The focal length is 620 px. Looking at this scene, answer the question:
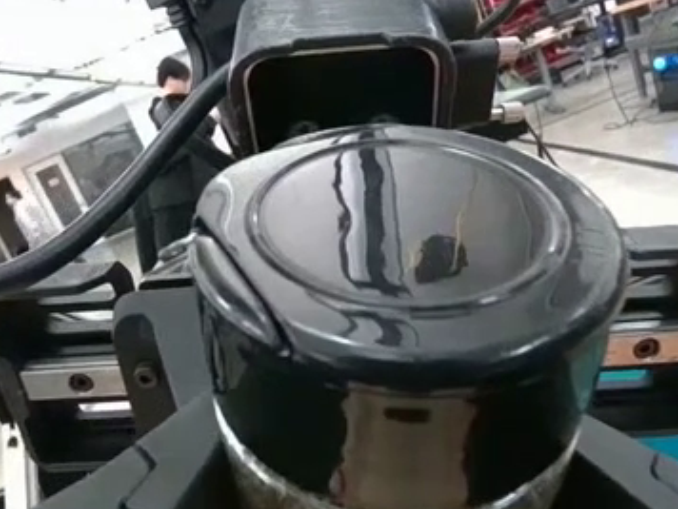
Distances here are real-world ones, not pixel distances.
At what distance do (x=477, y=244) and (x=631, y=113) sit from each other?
533.1cm

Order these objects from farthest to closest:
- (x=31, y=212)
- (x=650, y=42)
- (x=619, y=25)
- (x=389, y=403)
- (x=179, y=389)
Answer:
1. (x=619, y=25)
2. (x=650, y=42)
3. (x=31, y=212)
4. (x=179, y=389)
5. (x=389, y=403)

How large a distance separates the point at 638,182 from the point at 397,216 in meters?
3.77

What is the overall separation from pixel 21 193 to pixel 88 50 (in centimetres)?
105.6

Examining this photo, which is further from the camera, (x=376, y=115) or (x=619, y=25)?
(x=619, y=25)

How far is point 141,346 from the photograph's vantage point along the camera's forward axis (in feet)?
0.44

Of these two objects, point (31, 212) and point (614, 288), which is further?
point (31, 212)

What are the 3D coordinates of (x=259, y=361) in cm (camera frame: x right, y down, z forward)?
(-0.7, 0.9, 5.4)

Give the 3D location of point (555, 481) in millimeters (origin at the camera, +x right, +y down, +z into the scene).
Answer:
(24, 25, 67)

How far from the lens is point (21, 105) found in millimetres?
4075

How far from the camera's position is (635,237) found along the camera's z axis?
147 millimetres

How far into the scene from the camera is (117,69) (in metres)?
4.24

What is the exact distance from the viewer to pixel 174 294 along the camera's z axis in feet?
0.43

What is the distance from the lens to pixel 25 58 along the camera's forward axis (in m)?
4.03

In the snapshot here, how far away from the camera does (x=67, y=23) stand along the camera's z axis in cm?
408.0

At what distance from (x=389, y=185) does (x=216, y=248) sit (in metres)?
0.02

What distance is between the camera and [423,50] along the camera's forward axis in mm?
134

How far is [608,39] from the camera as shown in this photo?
5.03 meters

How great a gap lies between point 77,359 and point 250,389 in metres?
0.12

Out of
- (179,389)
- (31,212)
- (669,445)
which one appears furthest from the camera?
(31,212)

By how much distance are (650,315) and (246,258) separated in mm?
130

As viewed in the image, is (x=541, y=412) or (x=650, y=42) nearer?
(x=541, y=412)

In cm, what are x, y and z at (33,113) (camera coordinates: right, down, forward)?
(-204.0, -93.7, 411.5)
